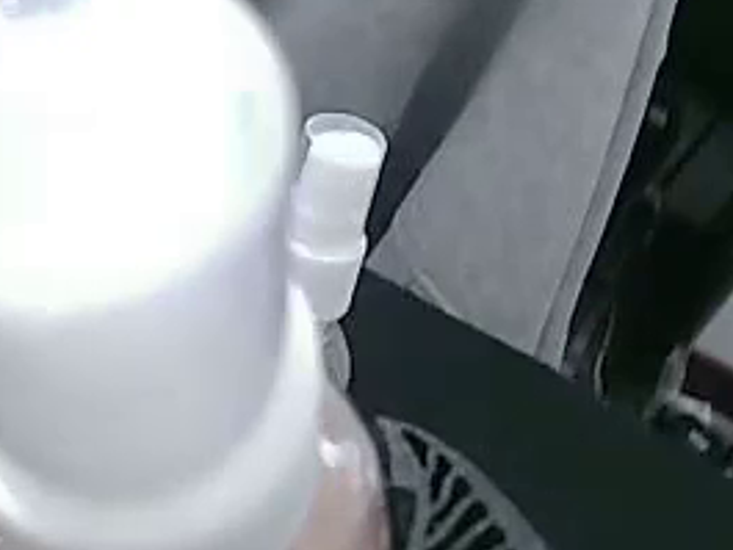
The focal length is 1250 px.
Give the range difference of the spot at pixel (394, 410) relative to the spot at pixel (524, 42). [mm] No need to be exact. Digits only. -133
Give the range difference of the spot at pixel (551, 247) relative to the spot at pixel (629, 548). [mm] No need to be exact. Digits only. 153
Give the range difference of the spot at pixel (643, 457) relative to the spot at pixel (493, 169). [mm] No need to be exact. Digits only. -125
